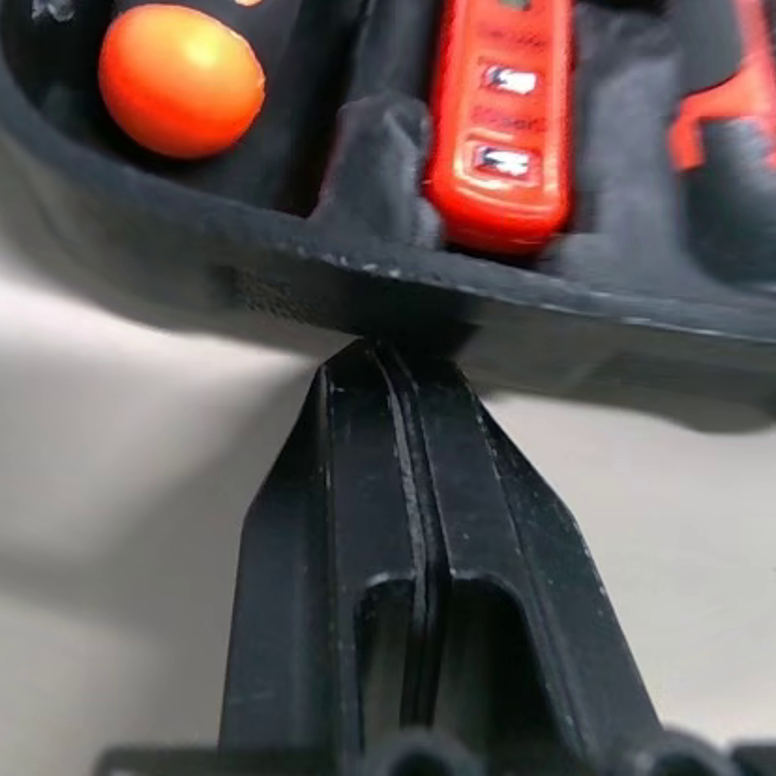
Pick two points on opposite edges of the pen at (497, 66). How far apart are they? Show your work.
True span ≈ 1.9 cm
Edges: (437, 66), (572, 66)
Span in pixels = 572 - 437 = 135 px
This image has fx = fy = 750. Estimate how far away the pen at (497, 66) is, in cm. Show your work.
Depth = focal length × true span / span in pixels = 750 × 1.9 / 135 = 10.6 cm
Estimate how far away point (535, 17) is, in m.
0.104
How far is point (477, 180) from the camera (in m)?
0.091
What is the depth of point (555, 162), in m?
0.095
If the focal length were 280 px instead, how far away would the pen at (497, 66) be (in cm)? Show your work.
Depth = focal length × true span / span in pixels = 280 × 1.9 / 135 = 3.9 cm
